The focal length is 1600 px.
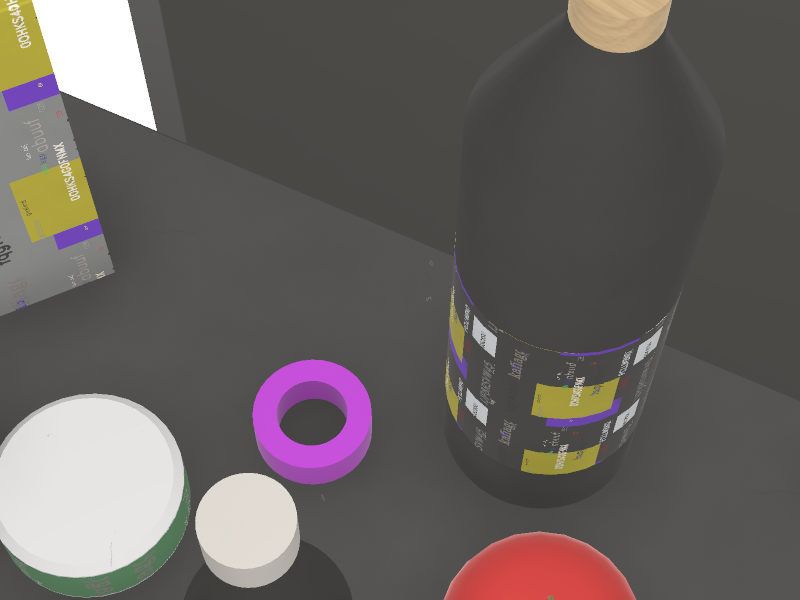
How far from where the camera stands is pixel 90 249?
0.748 m

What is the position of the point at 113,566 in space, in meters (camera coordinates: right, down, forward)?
(-0.120, 0.112, 0.670)

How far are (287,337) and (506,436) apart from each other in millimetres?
144

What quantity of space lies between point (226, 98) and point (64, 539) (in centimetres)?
56.8

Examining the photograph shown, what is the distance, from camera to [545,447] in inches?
25.89

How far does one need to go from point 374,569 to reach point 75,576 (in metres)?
0.130

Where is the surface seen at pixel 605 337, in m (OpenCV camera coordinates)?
(0.074, 0.013, 0.573)

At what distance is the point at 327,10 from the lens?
103.1 cm

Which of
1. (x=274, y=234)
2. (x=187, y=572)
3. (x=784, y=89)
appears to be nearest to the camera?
(x=187, y=572)

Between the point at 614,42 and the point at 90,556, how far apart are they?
1.093 ft

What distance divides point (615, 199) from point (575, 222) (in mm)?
15

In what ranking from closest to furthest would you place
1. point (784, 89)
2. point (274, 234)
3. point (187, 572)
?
point (187, 572) → point (274, 234) → point (784, 89)

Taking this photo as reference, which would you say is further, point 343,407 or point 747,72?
point 747,72

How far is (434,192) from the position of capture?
1.157 metres

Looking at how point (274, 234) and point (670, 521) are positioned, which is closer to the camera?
point (670, 521)

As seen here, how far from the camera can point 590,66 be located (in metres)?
0.481

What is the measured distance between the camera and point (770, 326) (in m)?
1.101

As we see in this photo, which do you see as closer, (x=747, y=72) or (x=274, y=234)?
(x=274, y=234)

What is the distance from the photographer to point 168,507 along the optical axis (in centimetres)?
68.1

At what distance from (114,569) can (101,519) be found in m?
0.022

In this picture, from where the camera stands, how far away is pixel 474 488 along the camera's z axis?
722 mm

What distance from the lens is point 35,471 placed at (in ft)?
2.255

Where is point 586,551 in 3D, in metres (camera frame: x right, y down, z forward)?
(0.075, 0.101, 0.640)
